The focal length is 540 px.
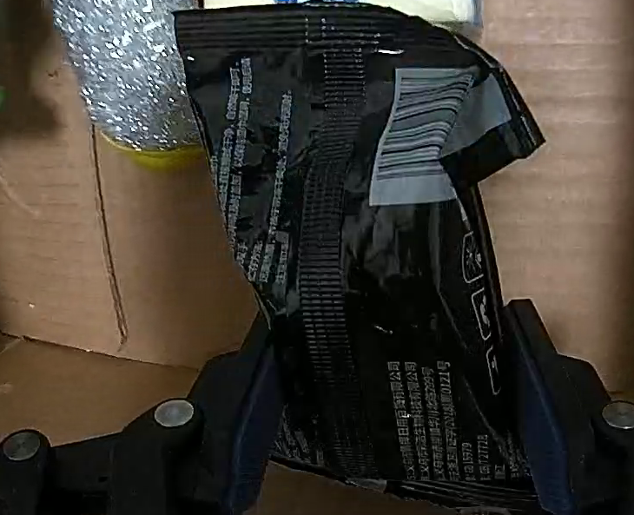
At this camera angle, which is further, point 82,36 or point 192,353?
point 192,353

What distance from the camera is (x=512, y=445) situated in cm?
9.2

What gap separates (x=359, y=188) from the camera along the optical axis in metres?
0.090

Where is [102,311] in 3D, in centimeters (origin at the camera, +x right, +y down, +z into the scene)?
(-8.0, 2.2, 19.0)

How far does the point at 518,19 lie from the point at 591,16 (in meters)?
0.018

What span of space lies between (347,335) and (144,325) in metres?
0.110

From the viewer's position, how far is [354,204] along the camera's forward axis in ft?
0.298

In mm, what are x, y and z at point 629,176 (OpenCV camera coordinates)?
(74, -17, 112)

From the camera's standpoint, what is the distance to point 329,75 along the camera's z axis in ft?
0.295

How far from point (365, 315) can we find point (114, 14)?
0.103 meters

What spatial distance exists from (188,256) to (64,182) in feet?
0.187

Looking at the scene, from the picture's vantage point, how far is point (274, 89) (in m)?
0.093

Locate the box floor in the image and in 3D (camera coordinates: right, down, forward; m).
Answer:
(574, 69), at (0.059, -0.042, 0.108)

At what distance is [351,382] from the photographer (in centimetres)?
9.9

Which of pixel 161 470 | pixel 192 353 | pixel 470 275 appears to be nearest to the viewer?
pixel 161 470

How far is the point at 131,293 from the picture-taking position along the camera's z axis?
7.13 inches

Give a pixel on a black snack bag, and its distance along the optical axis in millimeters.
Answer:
(365,192), 90 millimeters

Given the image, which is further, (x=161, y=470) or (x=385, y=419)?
(x=385, y=419)

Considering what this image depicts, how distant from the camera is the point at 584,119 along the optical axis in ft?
0.365
